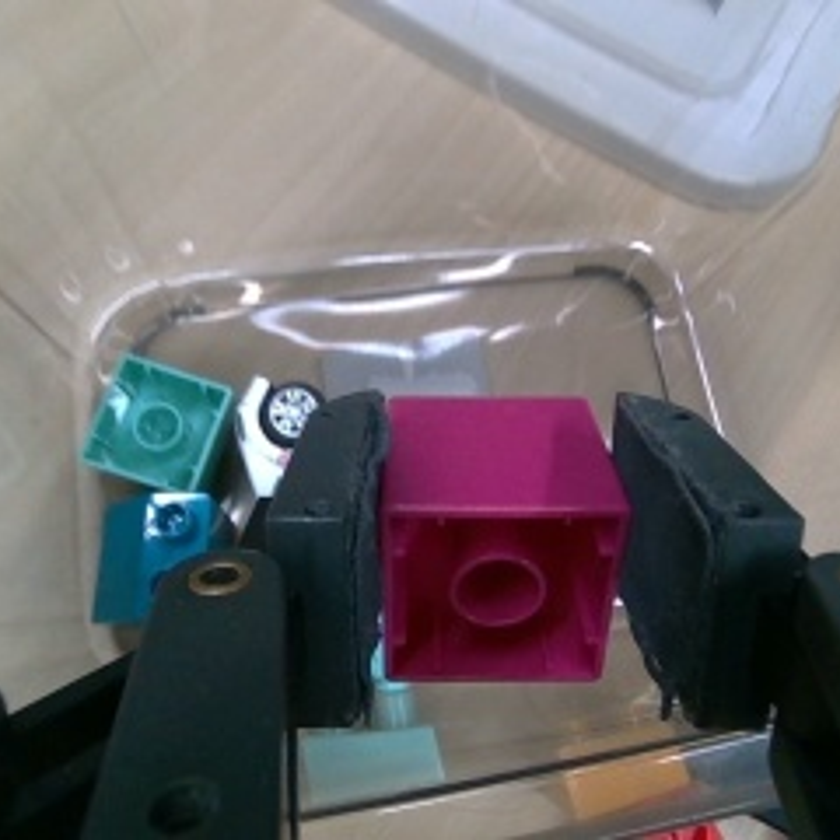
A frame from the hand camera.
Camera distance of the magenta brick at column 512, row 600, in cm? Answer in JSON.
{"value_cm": 9.3}
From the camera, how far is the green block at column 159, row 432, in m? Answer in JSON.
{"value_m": 0.207}
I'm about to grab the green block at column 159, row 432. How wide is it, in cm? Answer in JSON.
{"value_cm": 3.5}
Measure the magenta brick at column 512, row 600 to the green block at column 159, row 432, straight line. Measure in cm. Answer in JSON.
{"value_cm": 14.3}
